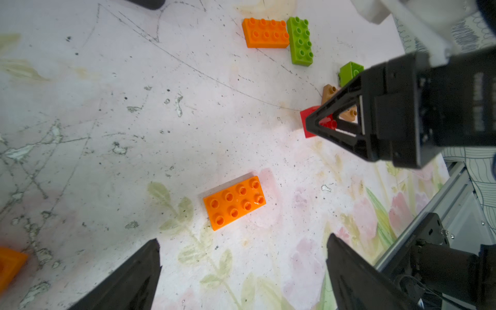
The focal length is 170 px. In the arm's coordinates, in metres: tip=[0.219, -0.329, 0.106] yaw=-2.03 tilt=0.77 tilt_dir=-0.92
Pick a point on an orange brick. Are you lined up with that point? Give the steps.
Orange brick: pixel (235, 201)
Where the gripper would land, going straight down: (211, 223)
Gap right in the picture ≈ 0.024 m
Gap up in the picture ≈ 0.017 m
Picture right, in the arm's axes = (cos(yaw), sin(yaw)) = (cos(-2.03), sin(-2.03)) = (-0.443, -0.896)
Picture up, in the arm's axes = (-sin(yaw), cos(yaw)) = (0.896, -0.443)
Move = gap right × picture right + gap up × picture up = 0.024 × (-0.443, -0.896) + 0.017 × (0.896, -0.443) = (0.005, -0.029) m
Target = tip + move = (0.219, -0.329) + (0.005, -0.029) = (0.224, -0.358) m
Length of the move = √(0.005² + (-0.029)²) = 0.029 m
Lined up (within 0.02 m)? 0.029 ≥ 0.02, so no
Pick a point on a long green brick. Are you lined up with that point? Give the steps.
Long green brick: pixel (300, 44)
Where the gripper would land, going straight down: (211, 223)
Gap right in the picture ≈ 0.115 m
Gap up in the picture ≈ 0.215 m
Picture right, in the arm's axes = (cos(yaw), sin(yaw)) = (cos(-2.03), sin(-2.03)) = (-0.443, -0.896)
Picture up, in the arm's axes = (-sin(yaw), cos(yaw)) = (0.896, -0.443)
Move = gap right × picture right + gap up × picture up = 0.115 × (-0.443, -0.896) + 0.215 × (0.896, -0.443) = (0.142, -0.198) m
Target = tip + move = (0.219, -0.329) + (0.142, -0.198) = (0.361, -0.527) m
Length of the move = √(0.142² + (-0.198)²) = 0.244 m
Lined up (within 0.02 m)? 0.244 ≥ 0.02, so no
